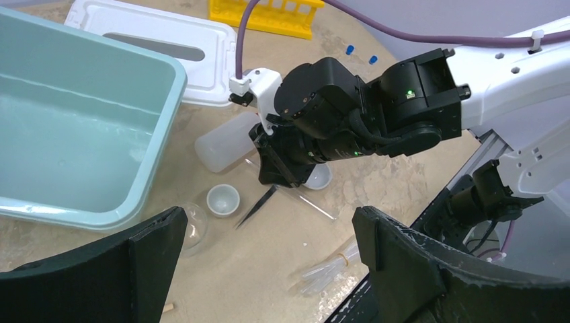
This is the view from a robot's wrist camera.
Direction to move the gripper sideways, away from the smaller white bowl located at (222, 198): right.
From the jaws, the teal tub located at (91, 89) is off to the left as seen in the photo.
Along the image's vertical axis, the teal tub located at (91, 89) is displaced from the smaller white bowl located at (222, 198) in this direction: up.
